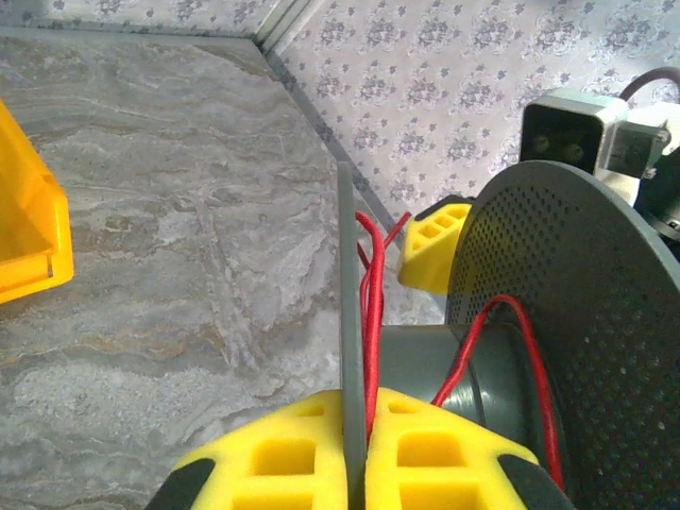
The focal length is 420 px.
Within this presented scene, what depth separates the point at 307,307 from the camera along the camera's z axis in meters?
0.510

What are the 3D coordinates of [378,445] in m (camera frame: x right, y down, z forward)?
(0.005, 0.031, 0.067)

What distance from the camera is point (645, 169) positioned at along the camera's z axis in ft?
0.640

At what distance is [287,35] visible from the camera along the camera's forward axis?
0.742 m

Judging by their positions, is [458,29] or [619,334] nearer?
[619,334]

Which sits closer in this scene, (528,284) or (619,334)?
(619,334)

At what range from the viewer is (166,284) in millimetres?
394

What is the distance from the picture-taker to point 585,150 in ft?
0.653

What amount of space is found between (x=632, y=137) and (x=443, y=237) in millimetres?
97

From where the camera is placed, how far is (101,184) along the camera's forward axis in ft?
1.288

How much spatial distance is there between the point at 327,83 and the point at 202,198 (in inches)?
15.56

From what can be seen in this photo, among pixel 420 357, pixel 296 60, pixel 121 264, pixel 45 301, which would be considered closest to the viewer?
pixel 420 357

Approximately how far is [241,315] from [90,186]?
18.8 centimetres

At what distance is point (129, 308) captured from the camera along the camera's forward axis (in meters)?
0.360

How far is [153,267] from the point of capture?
1.288 feet

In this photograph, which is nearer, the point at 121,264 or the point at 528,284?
the point at 528,284

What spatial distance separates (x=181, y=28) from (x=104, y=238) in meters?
0.375

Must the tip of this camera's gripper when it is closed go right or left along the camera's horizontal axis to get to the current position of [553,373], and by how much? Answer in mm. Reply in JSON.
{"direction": "right", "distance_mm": 59}

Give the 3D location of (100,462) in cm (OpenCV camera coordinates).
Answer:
(-17.6, 14.9, 29.6)

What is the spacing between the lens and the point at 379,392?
8.6 centimetres

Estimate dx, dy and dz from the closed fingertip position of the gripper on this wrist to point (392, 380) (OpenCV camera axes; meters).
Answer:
(0.012, 0.001, 0.026)

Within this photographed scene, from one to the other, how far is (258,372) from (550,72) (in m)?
0.569

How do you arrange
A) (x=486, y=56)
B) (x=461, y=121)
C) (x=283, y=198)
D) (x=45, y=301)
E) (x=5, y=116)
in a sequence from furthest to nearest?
(x=461, y=121) → (x=486, y=56) → (x=283, y=198) → (x=45, y=301) → (x=5, y=116)

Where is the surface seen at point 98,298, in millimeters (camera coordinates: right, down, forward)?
(-206, 35, 346)

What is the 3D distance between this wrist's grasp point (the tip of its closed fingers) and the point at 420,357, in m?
0.038

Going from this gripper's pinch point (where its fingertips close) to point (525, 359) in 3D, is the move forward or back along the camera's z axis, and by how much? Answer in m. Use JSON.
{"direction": "forward", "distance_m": 0.036}

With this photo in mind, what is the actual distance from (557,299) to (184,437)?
0.328 metres
